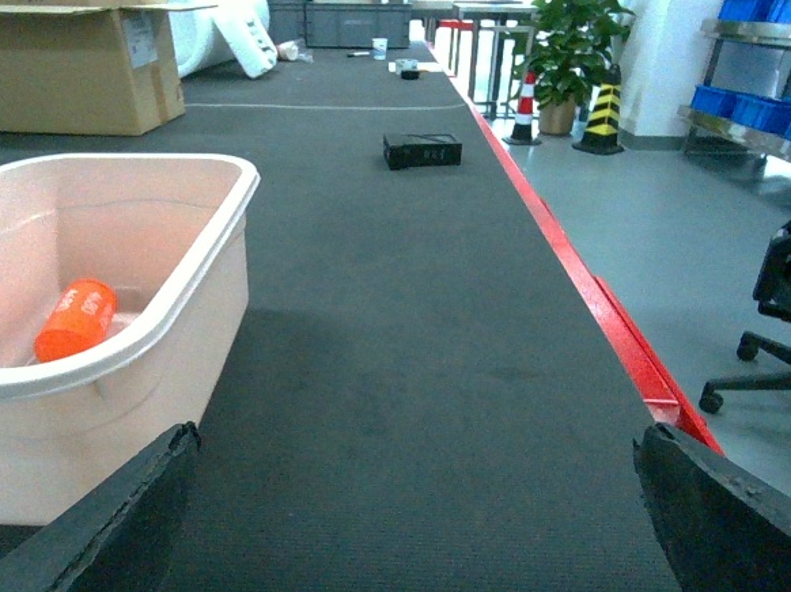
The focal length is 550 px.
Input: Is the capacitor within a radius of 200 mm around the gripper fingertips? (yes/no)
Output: no
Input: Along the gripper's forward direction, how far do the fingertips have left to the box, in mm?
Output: roughly 250 mm
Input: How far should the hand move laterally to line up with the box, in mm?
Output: left 110 mm
